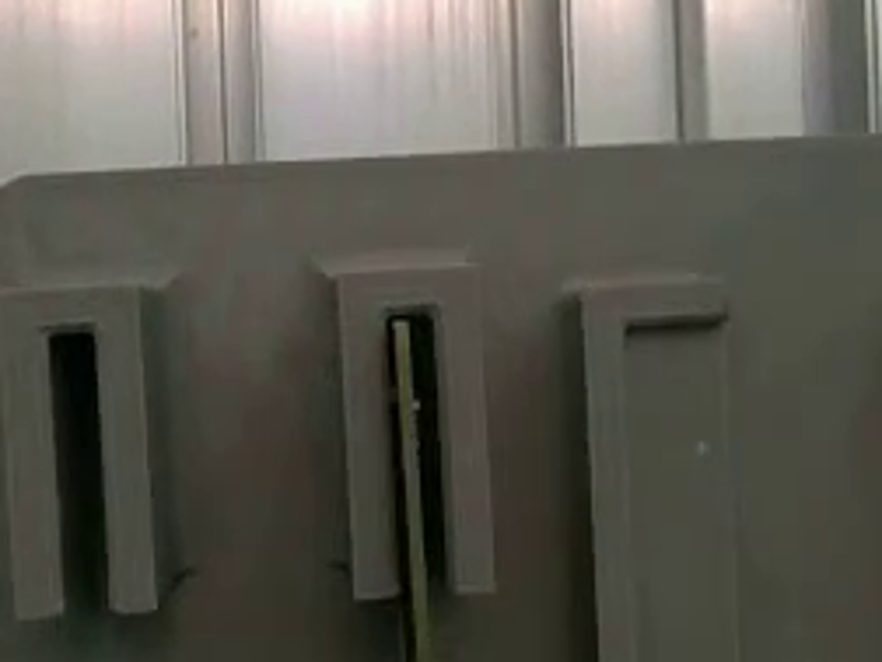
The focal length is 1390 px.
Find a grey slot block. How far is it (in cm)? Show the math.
Pixel: (652, 338)
Edges: (592, 534), (732, 526)
Apparent size = √((732 − 592)² + (534 − 526)²) = 140 px
Physical size ≈ 1.7 cm
Depth = focal length × physical size ÷ apparent size = 1390 × 1.7 ÷ 140 = 16.9 cm
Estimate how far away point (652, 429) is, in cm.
16.2
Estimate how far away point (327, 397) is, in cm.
16.8
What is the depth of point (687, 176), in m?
0.171
